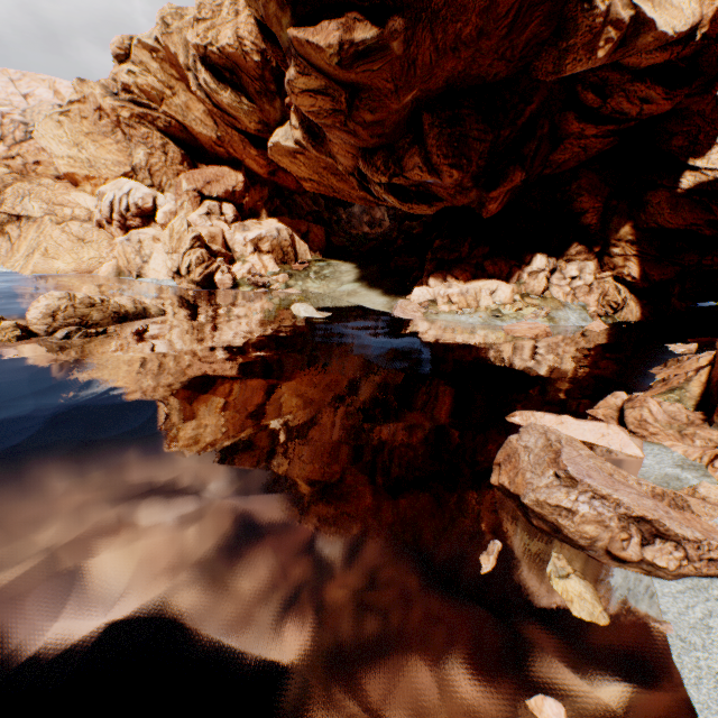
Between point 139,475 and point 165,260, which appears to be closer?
point 139,475

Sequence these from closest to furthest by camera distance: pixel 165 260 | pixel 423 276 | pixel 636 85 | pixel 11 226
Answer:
1. pixel 636 85
2. pixel 423 276
3. pixel 165 260
4. pixel 11 226

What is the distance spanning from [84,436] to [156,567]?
7.30 m

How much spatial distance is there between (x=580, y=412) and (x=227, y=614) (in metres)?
16.7

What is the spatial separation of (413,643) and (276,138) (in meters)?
48.7

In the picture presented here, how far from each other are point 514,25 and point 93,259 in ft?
195

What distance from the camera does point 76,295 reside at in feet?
82.8

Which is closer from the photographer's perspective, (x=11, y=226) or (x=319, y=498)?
(x=319, y=498)

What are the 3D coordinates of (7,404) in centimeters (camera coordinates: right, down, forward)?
(-1445, 187, 1475)

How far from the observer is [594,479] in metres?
8.78

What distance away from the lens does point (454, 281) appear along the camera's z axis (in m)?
39.0

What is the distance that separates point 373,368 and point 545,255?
29.5m

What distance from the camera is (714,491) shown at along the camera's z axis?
10664mm

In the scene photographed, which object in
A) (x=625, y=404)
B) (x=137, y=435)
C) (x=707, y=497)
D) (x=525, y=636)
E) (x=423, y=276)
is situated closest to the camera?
(x=525, y=636)

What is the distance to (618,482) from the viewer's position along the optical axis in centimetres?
889

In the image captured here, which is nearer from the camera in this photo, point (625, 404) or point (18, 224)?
point (625, 404)

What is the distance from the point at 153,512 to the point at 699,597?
13.2 m

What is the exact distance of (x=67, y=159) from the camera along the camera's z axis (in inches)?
2303

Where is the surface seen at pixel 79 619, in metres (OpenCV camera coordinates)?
(-5.43, 5.06, 6.96)

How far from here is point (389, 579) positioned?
8.15m

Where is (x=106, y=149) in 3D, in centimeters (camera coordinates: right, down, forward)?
(-4063, -3360, 5766)

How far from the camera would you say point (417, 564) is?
8.55 m

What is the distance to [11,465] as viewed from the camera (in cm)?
1116
